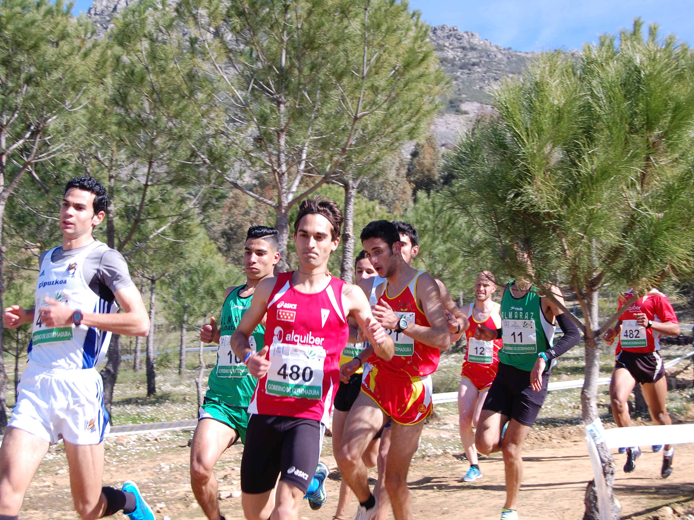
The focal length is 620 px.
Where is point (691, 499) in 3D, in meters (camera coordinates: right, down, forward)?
(2.71, 1.89, 4.92)

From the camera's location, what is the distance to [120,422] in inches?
538

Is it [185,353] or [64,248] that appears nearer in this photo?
[64,248]

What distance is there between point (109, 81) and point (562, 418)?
10.0m

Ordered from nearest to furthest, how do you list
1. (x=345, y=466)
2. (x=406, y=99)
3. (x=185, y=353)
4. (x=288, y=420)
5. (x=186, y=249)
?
(x=288, y=420), (x=345, y=466), (x=406, y=99), (x=186, y=249), (x=185, y=353)

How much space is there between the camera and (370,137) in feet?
34.2

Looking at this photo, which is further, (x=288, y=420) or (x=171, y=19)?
(x=171, y=19)

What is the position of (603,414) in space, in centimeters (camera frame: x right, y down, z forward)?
(435, 263, 1060)

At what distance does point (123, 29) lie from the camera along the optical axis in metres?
10.8

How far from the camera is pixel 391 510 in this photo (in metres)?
5.14

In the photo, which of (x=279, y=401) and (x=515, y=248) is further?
(x=515, y=248)

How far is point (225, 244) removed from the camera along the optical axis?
123 ft

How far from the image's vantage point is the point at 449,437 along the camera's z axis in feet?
31.8

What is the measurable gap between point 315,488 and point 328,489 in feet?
5.64

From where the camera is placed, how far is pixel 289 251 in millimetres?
16546

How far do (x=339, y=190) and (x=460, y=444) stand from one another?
1063 cm

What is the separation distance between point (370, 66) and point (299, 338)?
761 centimetres

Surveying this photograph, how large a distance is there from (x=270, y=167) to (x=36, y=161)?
452 centimetres

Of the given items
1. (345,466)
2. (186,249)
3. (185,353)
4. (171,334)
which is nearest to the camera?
(345,466)

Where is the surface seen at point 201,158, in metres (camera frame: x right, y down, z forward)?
(-2.54, -1.77, 10.82)

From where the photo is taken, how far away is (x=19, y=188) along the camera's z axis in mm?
13282

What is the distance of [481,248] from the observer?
4.54 meters

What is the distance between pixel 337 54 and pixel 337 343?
765 cm
